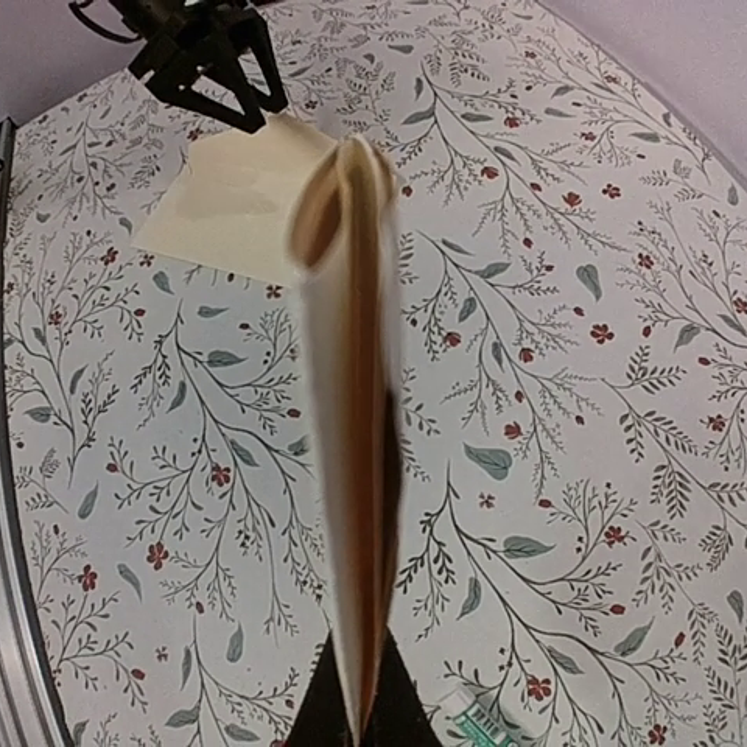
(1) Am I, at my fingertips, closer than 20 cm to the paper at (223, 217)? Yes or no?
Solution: no
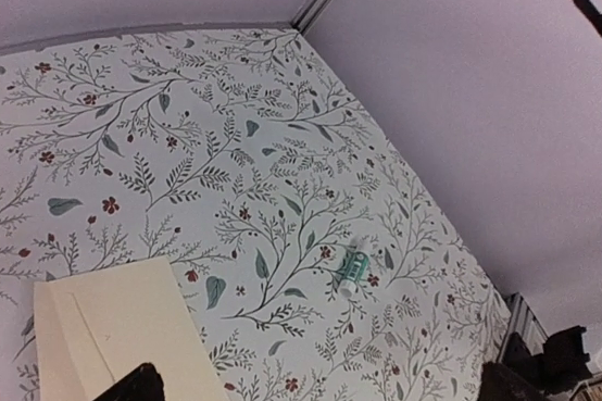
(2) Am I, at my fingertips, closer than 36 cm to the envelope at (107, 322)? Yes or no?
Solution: yes
